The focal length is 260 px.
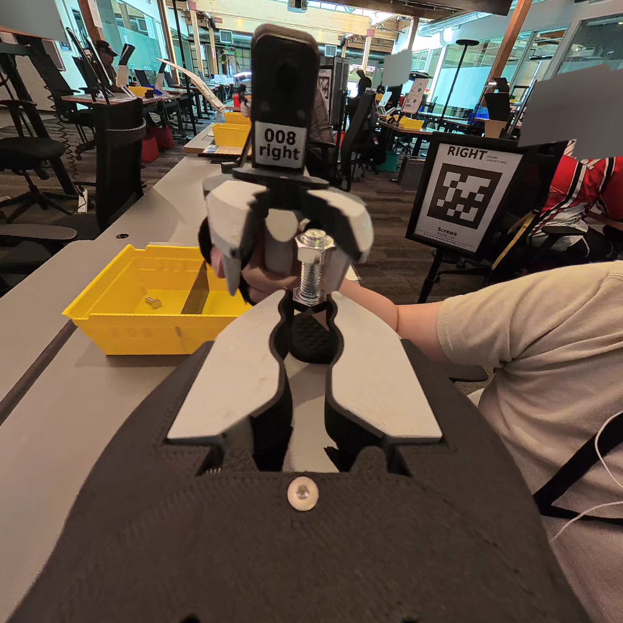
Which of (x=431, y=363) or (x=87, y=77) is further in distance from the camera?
(x=87, y=77)

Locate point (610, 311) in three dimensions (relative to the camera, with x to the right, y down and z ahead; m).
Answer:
(0.300, 0.000, 0.262)

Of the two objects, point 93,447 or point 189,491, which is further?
point 93,447

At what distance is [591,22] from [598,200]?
587.2 cm

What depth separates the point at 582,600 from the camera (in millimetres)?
265

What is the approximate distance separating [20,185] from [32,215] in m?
1.061

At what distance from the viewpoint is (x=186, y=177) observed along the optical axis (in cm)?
133.2

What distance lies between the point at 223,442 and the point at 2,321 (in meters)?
0.681

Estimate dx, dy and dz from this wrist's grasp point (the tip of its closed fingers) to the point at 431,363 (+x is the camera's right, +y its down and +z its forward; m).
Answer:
(0.039, 0.026, -0.060)

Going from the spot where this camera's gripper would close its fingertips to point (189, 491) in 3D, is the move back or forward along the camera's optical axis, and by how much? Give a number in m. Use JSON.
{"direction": "back", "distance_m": 0.094}

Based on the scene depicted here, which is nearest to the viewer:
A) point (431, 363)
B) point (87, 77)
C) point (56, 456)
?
point (431, 363)

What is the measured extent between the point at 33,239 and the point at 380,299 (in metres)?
1.151

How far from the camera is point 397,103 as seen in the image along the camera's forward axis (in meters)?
4.516

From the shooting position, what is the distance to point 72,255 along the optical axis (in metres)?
0.658

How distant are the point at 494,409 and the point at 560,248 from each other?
1.701 meters

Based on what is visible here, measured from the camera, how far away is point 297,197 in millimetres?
188

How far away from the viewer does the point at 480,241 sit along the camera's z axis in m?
0.772

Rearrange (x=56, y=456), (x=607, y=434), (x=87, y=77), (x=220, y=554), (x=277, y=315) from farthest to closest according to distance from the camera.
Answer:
(x=87, y=77), (x=56, y=456), (x=607, y=434), (x=277, y=315), (x=220, y=554)

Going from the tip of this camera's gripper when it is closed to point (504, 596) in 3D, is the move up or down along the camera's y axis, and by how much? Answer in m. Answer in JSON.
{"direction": "down", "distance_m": 0.051}

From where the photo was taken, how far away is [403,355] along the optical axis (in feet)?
0.286

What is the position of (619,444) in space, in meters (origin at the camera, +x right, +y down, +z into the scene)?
(0.300, 0.129, 0.254)

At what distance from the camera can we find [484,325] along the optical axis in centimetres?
34.1

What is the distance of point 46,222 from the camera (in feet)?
7.023

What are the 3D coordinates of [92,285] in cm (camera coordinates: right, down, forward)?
(-34.8, -4.1, 41.5)

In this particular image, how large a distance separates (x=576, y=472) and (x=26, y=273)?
5.228ft

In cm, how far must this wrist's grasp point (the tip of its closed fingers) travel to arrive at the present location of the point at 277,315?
4.1

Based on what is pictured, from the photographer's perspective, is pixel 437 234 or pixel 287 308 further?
pixel 437 234
